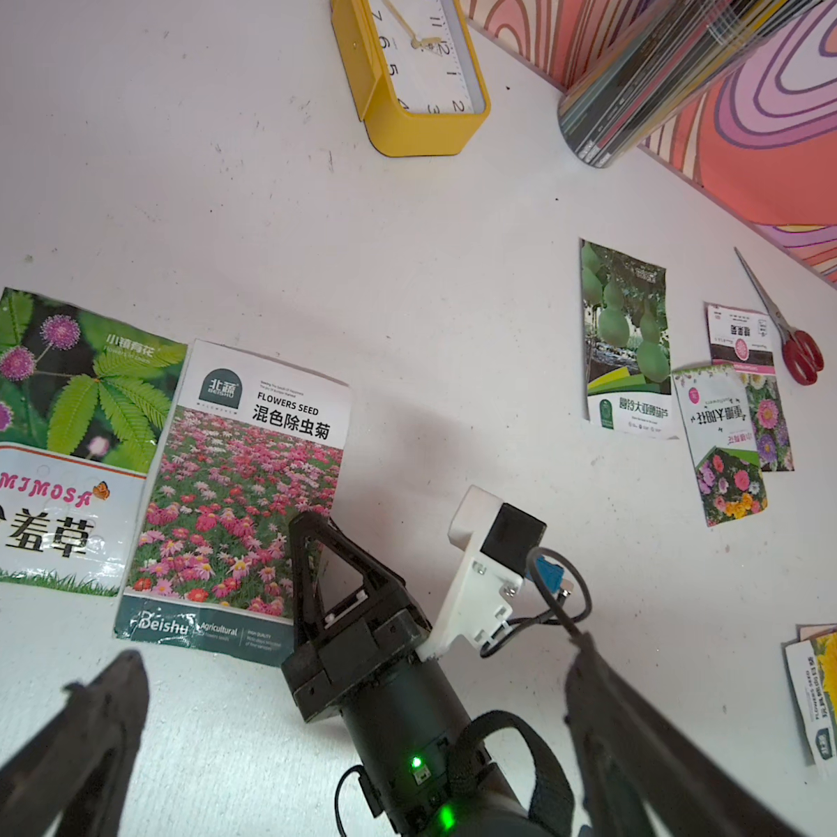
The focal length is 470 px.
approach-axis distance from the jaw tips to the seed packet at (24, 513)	0.141 m.
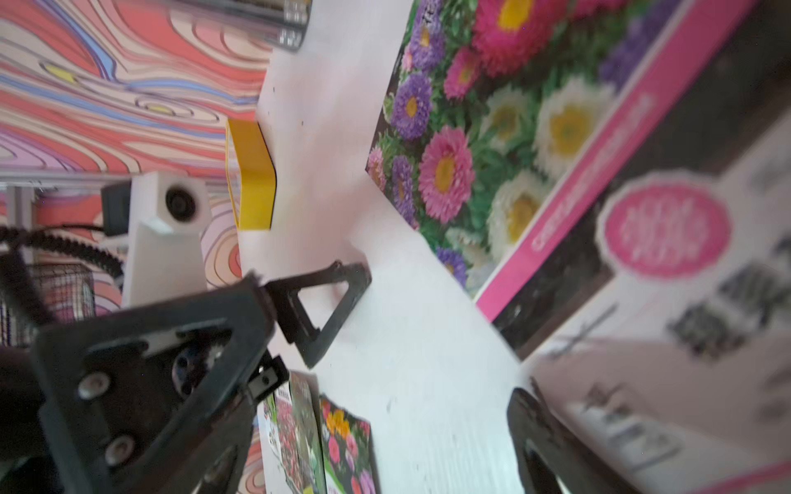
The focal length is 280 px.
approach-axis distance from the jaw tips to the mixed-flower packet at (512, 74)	0.053 m.
